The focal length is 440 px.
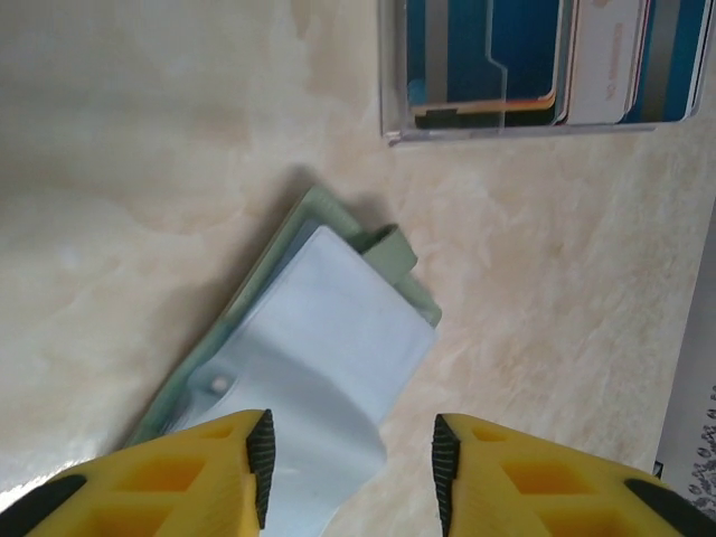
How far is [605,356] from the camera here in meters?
0.407

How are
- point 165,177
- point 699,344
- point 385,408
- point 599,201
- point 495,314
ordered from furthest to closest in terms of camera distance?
point 699,344, point 599,201, point 495,314, point 385,408, point 165,177

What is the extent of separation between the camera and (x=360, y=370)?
18.4 cm

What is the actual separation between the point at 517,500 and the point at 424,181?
0.166 metres

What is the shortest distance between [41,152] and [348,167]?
0.337 ft

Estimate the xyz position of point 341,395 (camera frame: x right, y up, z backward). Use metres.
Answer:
(-0.004, -0.050, -0.179)

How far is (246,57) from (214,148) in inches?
1.24

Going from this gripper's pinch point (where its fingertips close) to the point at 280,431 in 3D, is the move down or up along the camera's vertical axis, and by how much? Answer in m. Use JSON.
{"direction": "down", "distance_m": 0.023}

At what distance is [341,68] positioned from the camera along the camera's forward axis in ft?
0.545

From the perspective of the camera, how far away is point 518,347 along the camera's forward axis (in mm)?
297

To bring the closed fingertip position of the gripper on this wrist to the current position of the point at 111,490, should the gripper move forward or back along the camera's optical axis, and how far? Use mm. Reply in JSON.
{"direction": "back", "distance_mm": 34}

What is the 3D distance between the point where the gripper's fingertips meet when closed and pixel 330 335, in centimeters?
7.5

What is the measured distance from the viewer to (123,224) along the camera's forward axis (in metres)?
0.130

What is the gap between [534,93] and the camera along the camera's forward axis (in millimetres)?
155

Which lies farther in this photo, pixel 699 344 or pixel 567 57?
pixel 699 344

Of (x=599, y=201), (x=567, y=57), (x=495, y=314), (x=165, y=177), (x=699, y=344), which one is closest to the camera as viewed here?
(x=165, y=177)

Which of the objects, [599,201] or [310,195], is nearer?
[310,195]

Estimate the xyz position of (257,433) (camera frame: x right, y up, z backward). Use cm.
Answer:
(-1.7, -3.0, -8.1)

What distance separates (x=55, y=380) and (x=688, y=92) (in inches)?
9.62

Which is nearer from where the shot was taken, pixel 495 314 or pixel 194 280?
pixel 194 280

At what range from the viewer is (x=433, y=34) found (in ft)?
0.545

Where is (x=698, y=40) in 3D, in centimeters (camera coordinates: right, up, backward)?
(13.0, 8.7, -16.3)

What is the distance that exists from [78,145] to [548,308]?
0.970 ft

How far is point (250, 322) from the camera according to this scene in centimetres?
14.8

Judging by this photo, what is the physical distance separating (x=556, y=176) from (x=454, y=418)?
0.245 m

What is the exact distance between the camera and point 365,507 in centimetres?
23.0

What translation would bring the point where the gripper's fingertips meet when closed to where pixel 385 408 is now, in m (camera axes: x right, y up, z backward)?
(0.015, -0.029, -0.111)
